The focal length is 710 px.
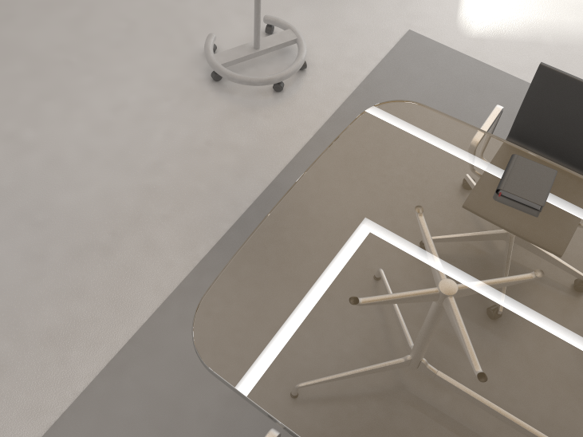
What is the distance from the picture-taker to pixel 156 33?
12.9 ft

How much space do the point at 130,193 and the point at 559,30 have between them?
104 inches

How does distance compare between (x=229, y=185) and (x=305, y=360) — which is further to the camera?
(x=229, y=185)

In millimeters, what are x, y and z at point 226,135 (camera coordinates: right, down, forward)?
(-325, -411, 3510)

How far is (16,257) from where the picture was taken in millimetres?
3034

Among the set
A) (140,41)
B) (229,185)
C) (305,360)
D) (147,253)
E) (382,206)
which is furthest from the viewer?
(140,41)

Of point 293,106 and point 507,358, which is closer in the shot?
point 507,358

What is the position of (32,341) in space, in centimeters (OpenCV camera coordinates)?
(-104, 49, 281)

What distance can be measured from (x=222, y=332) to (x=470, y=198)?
0.98 metres

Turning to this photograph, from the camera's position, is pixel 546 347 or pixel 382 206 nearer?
pixel 546 347

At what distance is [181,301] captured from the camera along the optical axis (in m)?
2.95

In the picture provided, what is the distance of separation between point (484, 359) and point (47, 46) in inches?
114

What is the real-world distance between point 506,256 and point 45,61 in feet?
8.74

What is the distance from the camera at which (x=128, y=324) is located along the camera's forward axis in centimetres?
288

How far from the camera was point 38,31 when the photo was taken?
3893mm

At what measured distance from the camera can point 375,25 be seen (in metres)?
4.06

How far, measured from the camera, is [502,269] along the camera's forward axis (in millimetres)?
2266

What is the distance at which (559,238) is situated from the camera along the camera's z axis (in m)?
2.35

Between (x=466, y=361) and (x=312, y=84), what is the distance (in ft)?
6.76

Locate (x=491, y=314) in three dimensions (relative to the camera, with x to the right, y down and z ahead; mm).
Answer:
(609, 293, 2168)

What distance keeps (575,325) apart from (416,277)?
0.49 metres

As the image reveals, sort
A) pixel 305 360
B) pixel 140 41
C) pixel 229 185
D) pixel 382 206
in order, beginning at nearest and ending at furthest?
1. pixel 305 360
2. pixel 382 206
3. pixel 229 185
4. pixel 140 41

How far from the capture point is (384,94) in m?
3.73
